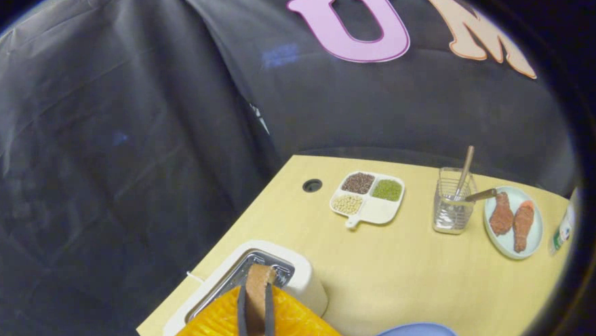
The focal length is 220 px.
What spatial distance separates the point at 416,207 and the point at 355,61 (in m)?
0.464

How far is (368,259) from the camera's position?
14.80 inches

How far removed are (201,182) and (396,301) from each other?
2.310ft

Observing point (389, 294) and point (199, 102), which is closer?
point (389, 294)

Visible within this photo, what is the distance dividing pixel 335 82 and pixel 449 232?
0.542 m

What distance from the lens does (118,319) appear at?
0.431m

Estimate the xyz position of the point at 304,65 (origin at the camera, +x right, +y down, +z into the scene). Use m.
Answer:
(0.035, -0.371, 0.633)

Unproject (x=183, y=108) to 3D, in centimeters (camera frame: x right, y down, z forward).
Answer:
(-37.7, -24.9, 67.1)

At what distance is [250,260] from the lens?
271 mm

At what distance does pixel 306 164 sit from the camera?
0.734 m

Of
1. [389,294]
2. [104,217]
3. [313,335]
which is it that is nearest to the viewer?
[313,335]

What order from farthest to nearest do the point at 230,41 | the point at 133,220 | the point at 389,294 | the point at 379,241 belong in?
the point at 230,41 > the point at 133,220 > the point at 379,241 > the point at 389,294

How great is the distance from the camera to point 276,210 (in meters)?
0.578

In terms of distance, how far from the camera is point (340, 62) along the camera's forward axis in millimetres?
579

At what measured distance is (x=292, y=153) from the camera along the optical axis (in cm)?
87.9

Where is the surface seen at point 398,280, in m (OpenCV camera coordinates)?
(0.189, 0.212, 0.319)

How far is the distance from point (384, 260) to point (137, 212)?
2.310 feet

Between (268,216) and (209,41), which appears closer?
(268,216)

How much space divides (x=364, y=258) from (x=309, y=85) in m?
0.581

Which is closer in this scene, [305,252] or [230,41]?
[305,252]

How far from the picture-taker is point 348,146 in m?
0.753

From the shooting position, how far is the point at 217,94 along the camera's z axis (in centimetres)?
74.1
